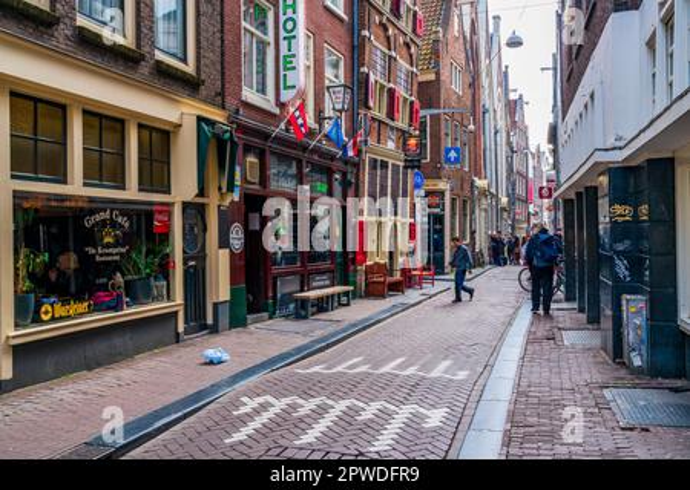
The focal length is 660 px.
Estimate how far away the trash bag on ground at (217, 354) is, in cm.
885.9
